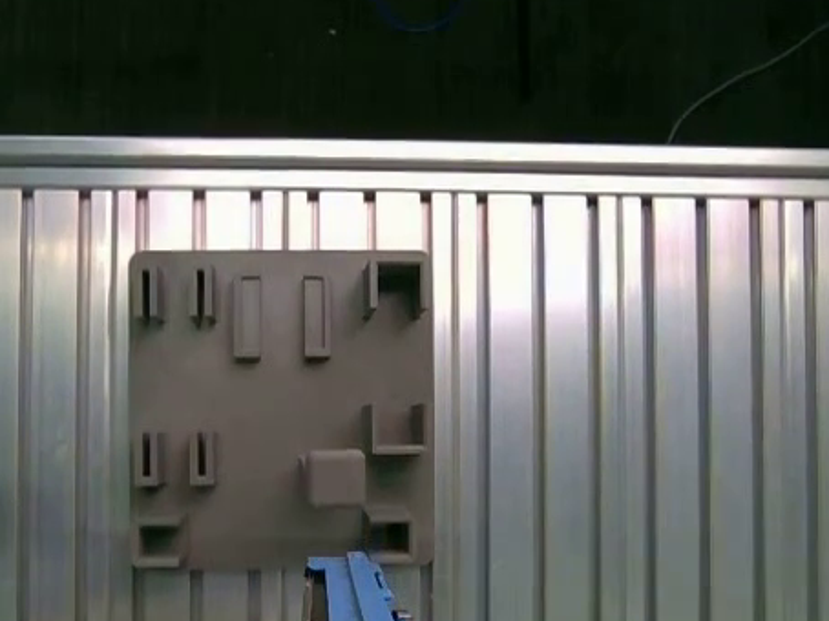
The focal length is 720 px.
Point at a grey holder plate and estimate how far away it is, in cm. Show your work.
Pixel: (283, 366)
Endpoints: (282, 252), (282, 565)
Size in the image = 565 - 252 = 313 px
Actual size ≈ 21.2 cm
Depth = focal length · actual size / size in the image = 720 · 21.2 / 313 = 48.8 cm
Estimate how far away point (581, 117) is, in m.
1.36
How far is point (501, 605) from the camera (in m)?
0.50
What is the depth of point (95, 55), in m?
1.33
